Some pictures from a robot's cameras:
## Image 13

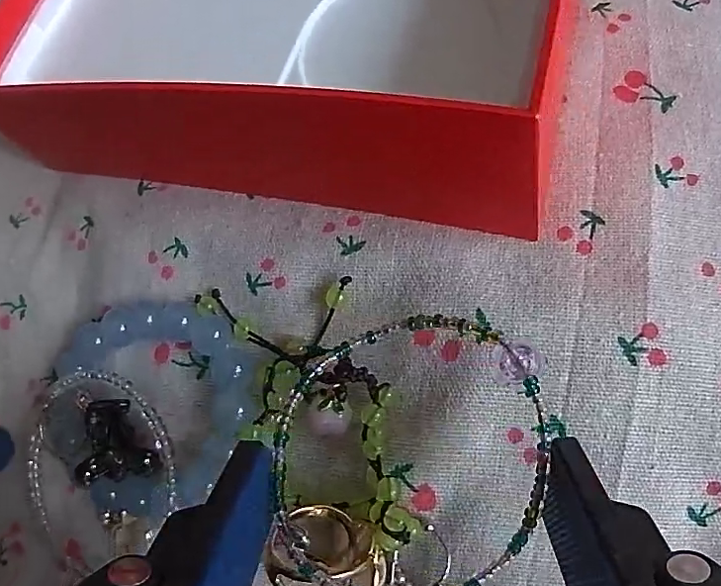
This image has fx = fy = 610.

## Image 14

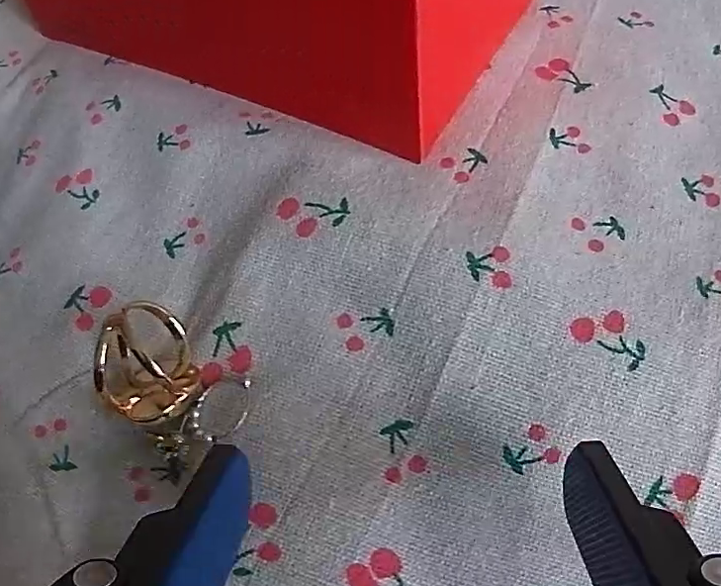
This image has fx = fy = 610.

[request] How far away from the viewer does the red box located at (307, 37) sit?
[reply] 14 centimetres
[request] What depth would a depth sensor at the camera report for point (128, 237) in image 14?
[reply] 16 centimetres
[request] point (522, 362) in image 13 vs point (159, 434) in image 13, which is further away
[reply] Point (159, 434) in image 13
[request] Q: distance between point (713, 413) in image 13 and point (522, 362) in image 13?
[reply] 5 centimetres
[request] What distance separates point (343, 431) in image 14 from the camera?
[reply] 13 centimetres
